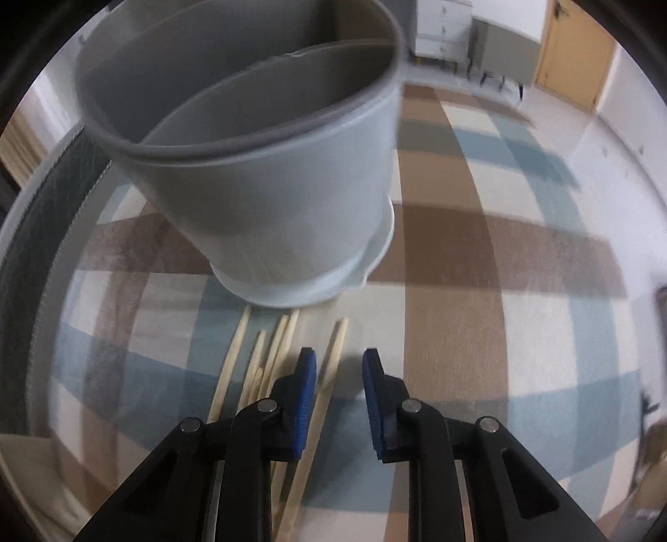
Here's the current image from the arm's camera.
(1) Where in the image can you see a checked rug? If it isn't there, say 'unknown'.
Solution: (479, 250)
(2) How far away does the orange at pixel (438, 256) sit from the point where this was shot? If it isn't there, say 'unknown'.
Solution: unknown
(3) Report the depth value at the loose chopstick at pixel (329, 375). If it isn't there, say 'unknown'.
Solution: ~123 mm
